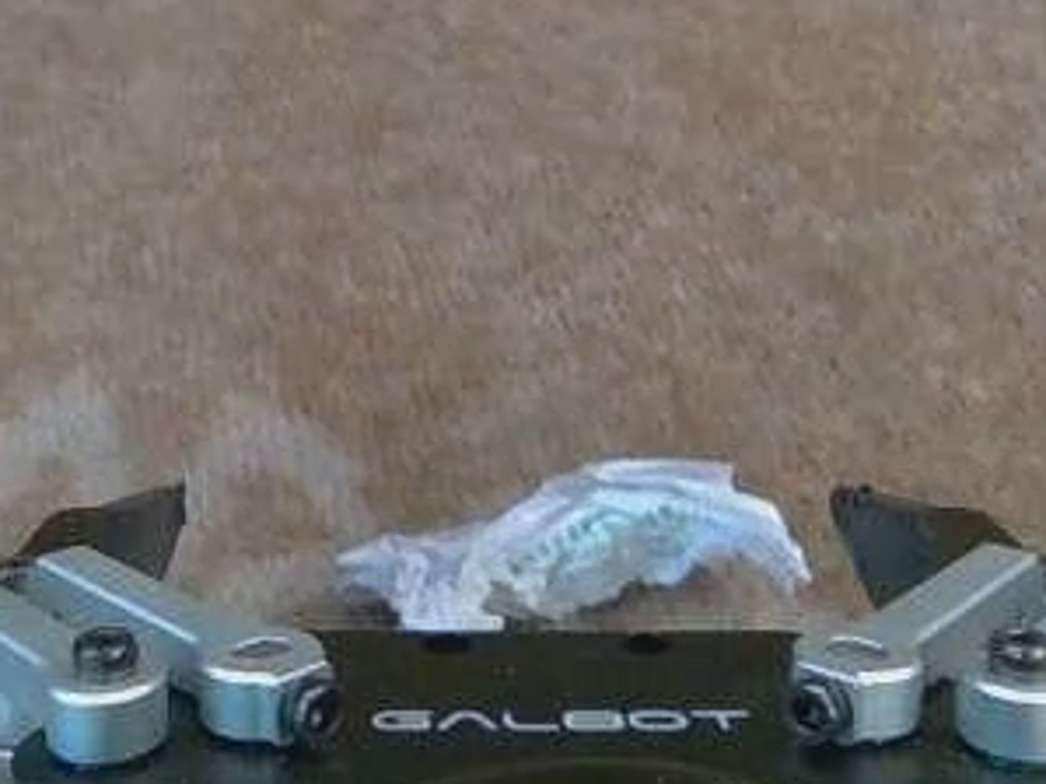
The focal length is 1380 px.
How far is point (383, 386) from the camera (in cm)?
27.3
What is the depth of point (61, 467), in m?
0.26
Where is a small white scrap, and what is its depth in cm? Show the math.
Position in the image: (613, 523)
Endpoints: (340, 572), (781, 514)
Apparent size = √((781 - 340)² + (572 - 514)²) = 445 px
Actual size ≈ 7.5 cm
Distance = focal length × actual size / apparent size = 1380 × 7.5 / 445 = 23.3 cm
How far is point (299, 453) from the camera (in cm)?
26.0
